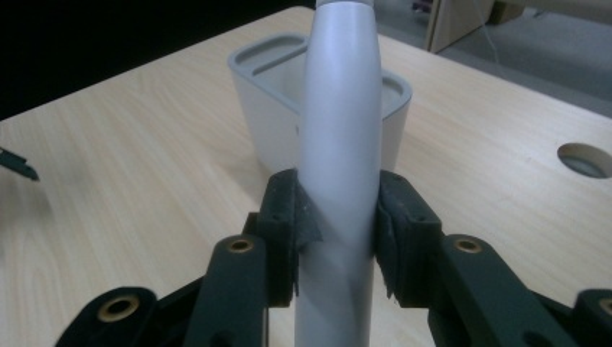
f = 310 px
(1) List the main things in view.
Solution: Gripper jaws, white cylindrical object, pale container, tabletop
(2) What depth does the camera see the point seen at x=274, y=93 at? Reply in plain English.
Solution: It's roughly 22.0 centimetres from the lens.
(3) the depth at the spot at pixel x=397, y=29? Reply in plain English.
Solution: Estimated at 195.2 centimetres.
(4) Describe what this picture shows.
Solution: A black two-jaw gripper holds a smooth white cylindrical object upright in front of a pale container on a light wood-grain table.
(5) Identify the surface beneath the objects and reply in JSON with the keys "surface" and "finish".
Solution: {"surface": "table", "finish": "light wood grain"}
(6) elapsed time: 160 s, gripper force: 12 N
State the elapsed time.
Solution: 160 s
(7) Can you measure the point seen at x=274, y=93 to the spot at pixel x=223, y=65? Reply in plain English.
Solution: 30.8 centimetres or so.
